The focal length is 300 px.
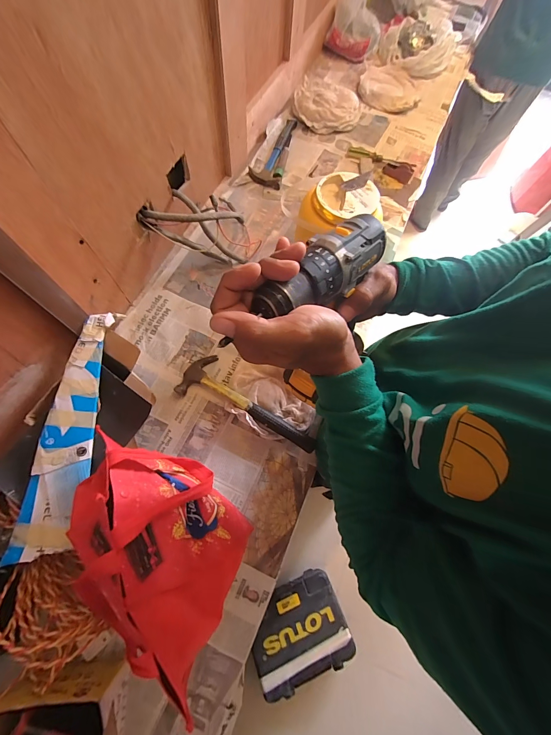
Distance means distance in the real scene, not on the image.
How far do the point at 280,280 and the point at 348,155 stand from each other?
0.85 m

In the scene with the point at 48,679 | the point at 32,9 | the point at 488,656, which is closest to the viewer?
the point at 488,656

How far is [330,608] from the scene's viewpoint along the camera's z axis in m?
1.01

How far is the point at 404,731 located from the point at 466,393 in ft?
7.49

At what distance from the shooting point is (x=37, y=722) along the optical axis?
400 millimetres

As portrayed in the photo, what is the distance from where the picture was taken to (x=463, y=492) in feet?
0.63

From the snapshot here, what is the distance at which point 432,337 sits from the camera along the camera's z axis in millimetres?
327

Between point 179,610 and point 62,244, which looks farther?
point 62,244

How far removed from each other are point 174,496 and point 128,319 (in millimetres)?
420

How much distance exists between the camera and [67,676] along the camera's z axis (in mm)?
403

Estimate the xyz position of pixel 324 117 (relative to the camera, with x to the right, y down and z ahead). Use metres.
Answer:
(0.143, -0.734, 0.876)

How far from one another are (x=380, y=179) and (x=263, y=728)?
2.30m

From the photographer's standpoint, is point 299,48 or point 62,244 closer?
point 62,244

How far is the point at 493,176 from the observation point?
1.68 meters

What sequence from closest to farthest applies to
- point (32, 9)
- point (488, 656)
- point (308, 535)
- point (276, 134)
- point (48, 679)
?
point (488, 656) < point (32, 9) < point (48, 679) < point (276, 134) < point (308, 535)

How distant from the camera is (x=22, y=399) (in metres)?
0.51

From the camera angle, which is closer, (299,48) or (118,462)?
(118,462)

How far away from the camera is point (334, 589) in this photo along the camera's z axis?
1.06m

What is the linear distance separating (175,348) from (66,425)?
24.8cm

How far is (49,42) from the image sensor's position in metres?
0.34

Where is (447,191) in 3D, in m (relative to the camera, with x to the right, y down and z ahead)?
(0.847, -0.864, 1.465)

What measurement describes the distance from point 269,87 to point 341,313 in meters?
0.89

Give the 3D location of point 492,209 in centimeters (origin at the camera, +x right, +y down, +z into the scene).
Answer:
(121.1, -88.0, 166.3)
